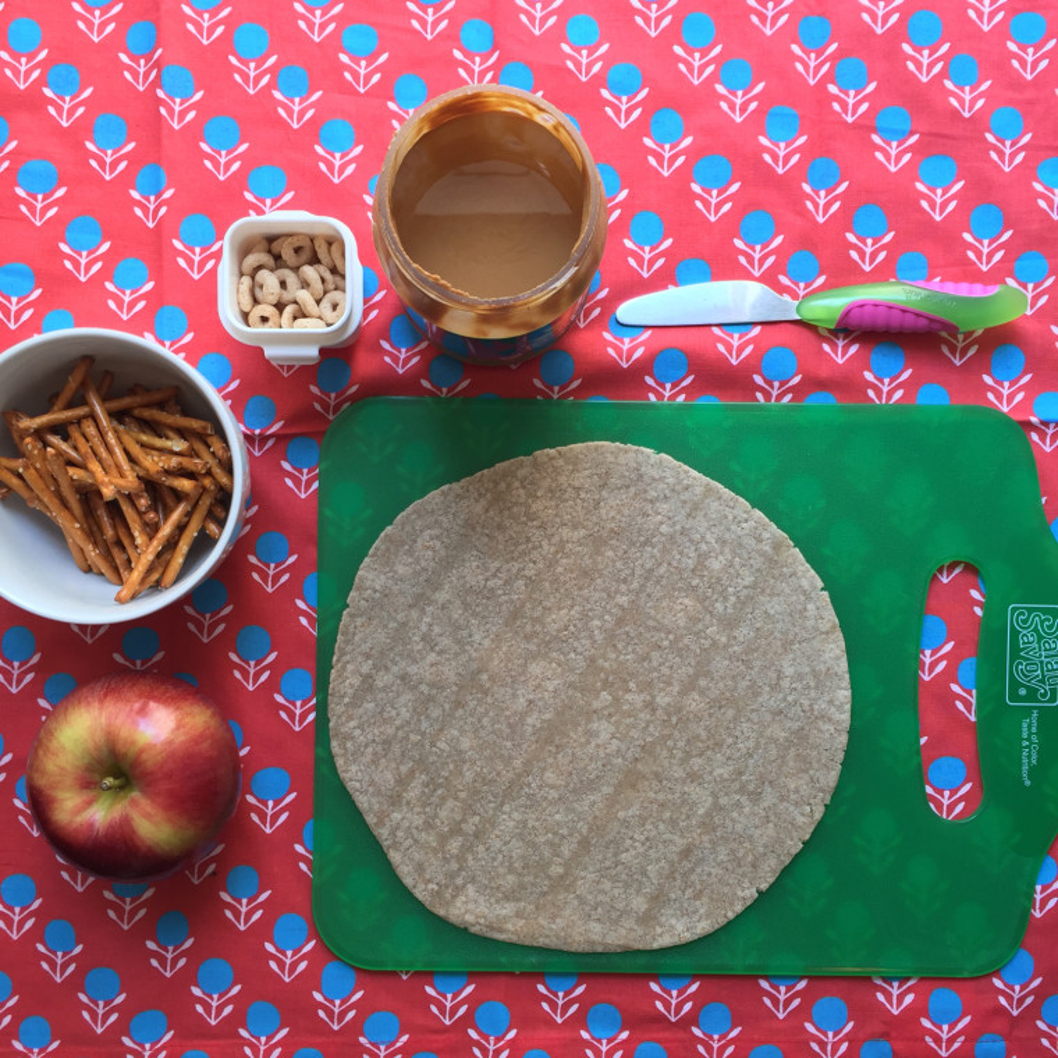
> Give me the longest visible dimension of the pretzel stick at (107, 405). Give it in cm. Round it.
Maybe 6 cm.
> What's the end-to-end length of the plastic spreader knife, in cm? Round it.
Looks like 16 cm.
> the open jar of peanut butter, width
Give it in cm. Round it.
8 cm wide.
